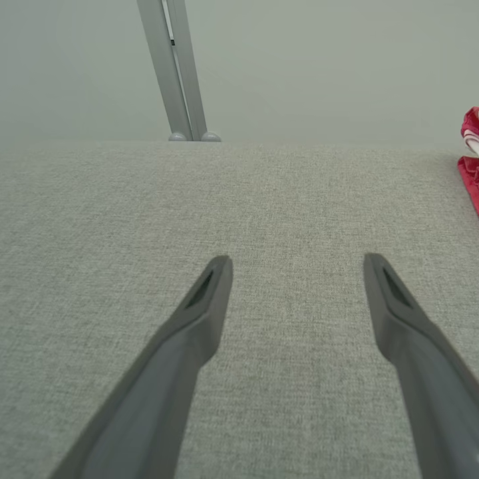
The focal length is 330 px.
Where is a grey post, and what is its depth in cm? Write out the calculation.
Location: (172, 67)
Opposite edges: (156, 75), (195, 66)
Apparent size = sqrt((195 - 156)**2 + (75 - 66)**2) = 40 px
True size ~ 7.5 cm
Depth = focal length * true size / apparent size = 330 * 7.5 / 40 = 61.9 cm
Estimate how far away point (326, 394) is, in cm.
13.4
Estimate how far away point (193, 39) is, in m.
0.552
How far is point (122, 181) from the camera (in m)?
0.264
